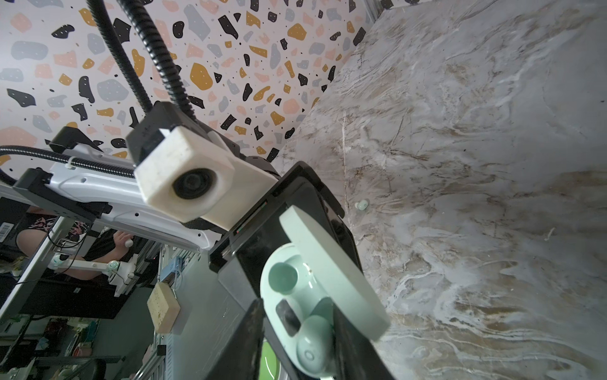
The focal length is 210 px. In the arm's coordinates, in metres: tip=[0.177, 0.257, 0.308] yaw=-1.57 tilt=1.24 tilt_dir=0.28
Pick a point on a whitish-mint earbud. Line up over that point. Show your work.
Whitish-mint earbud: at (313, 348)
Going straight down, the gripper lands at: (309, 313)
Gap right in the picture: about 0.003 m
Gap up in the picture: about -0.013 m
Picture right, in the arm's axes = (cos(yaw), sin(yaw)) = (cos(-1.57), sin(-1.57)) = (0.001, -1.000)
Picture up, in the arm's axes = (-sin(yaw), cos(yaw)) = (1.000, 0.001)
Move = gap right * picture right + gap up * picture up = 0.003 * (0.001, -1.000) + (-0.013) * (1.000, 0.001) = (-0.013, -0.003) m
Target = tip + move = (0.177, 0.257) + (-0.013, -0.003) = (0.164, 0.254) m
Length of the move = sqrt((-0.013)^2 + (-0.003)^2) = 0.013 m
Already lined up (within 0.02 m)? 0.013 < 0.02, so yes
